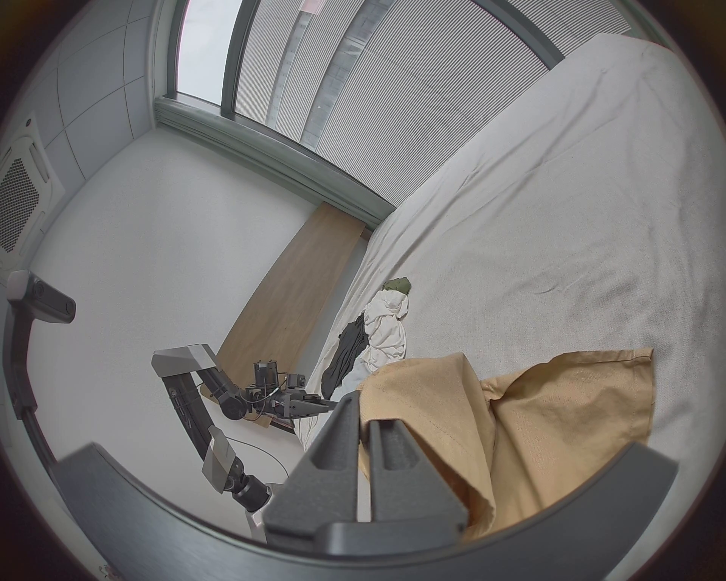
### Less than 600 millimeters from the camera: is that where the spot at (500, 195) is?
Yes.

### Less than 300 millimeters from the camera: is that where the spot at (331, 382) is?
No.

### Less than 500 millimeters from the camera: is that where the spot at (261, 184) is?
No.

### Less than 2000 millimeters from the camera: is that where the spot at (208, 218) is?
Yes.

### Less than 850 millimeters from the camera: is that where the spot at (330, 218) is?
No.

### Less than 2000 millimeters from the camera: is that where the spot at (183, 299) is?
Yes.

